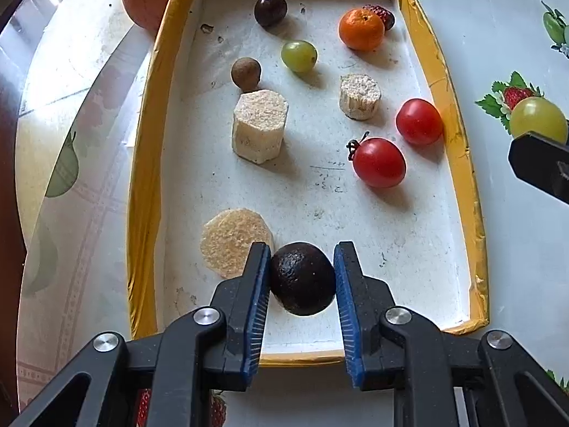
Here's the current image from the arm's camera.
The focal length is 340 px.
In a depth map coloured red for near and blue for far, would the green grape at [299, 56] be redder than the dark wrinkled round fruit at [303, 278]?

no

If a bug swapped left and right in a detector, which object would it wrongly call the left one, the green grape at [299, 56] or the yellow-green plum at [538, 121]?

the yellow-green plum

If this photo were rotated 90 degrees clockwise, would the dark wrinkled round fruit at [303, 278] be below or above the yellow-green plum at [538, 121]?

above

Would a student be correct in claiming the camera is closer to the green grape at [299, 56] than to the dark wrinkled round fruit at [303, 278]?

no

